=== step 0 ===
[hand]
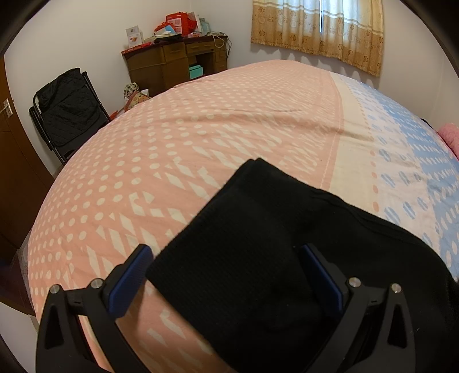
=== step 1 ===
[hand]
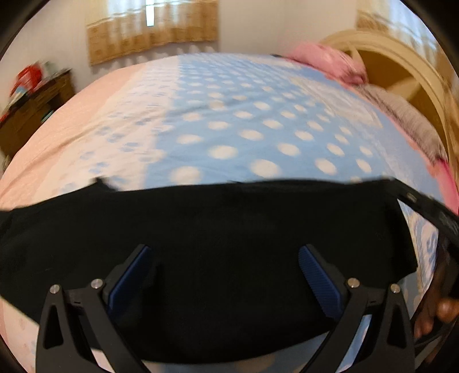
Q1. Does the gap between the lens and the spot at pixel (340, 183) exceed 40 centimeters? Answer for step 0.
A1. No.

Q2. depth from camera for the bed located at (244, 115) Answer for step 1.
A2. 28.0 centimeters.

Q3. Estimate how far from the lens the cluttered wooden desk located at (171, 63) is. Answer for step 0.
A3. 116.1 centimeters.

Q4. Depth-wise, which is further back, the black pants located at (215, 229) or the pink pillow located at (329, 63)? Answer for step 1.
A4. The pink pillow.

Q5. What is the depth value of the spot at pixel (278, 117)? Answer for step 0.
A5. 23.3 centimeters.

